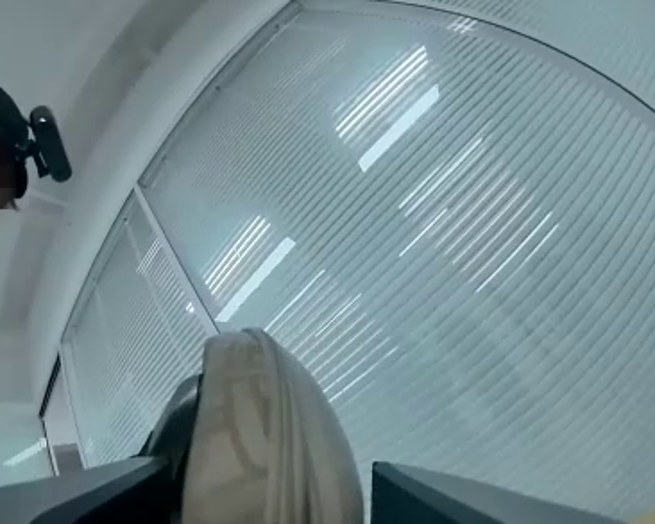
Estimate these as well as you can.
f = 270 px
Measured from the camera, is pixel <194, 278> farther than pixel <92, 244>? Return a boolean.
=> false
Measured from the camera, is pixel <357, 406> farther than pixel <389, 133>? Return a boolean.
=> false
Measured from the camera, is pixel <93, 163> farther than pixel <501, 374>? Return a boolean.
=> true
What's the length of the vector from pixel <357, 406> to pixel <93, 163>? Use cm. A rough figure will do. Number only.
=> 223
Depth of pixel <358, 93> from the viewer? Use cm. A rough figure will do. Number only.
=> 70
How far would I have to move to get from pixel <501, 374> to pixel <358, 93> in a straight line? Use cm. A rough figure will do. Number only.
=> 70
